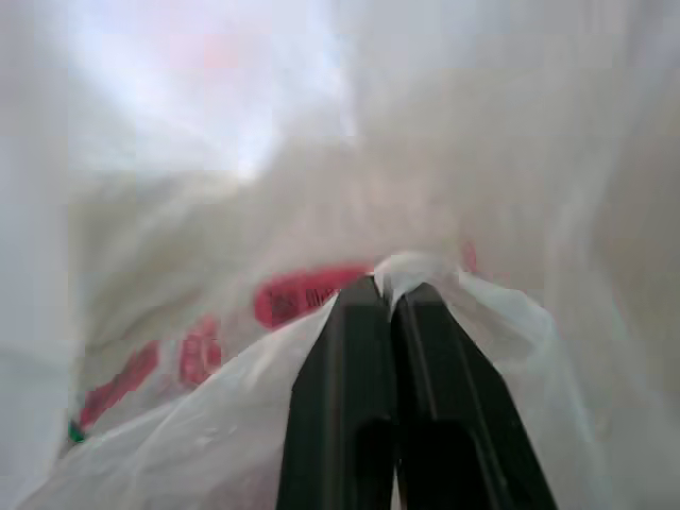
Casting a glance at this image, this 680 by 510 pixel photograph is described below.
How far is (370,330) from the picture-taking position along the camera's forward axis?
0.242 feet

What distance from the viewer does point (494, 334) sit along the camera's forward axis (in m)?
0.100

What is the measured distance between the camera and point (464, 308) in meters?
0.102

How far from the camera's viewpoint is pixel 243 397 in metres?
0.103

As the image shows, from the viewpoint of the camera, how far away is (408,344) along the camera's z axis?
70 millimetres

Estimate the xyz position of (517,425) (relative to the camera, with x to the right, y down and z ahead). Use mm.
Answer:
(25, 24, 59)

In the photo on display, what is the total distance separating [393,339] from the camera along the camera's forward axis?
76 millimetres

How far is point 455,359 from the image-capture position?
2.57 inches

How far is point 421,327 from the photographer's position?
0.070 m

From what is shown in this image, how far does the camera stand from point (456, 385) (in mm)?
62
